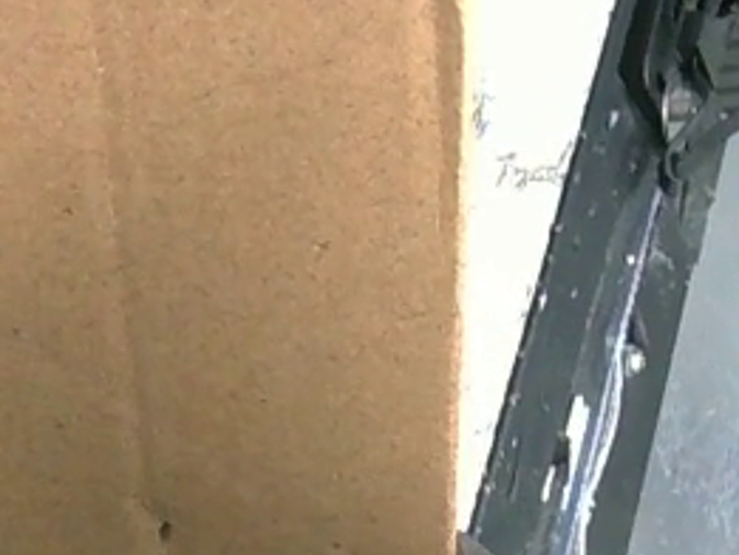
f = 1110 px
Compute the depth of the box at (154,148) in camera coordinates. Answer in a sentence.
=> The picture puts the box at (154,148) at a depth of 0.094 meters.
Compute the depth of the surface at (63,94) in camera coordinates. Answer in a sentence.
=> The picture puts the surface at (63,94) at a depth of 0.092 meters.
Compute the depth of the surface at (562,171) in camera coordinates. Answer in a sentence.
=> The picture puts the surface at (562,171) at a depth of 0.378 meters.
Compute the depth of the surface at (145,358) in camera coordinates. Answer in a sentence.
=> The picture puts the surface at (145,358) at a depth of 0.100 meters.
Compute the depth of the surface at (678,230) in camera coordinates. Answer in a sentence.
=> The picture puts the surface at (678,230) at a depth of 0.472 meters.
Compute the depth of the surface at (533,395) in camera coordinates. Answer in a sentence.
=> The picture puts the surface at (533,395) at a depth of 0.367 meters.
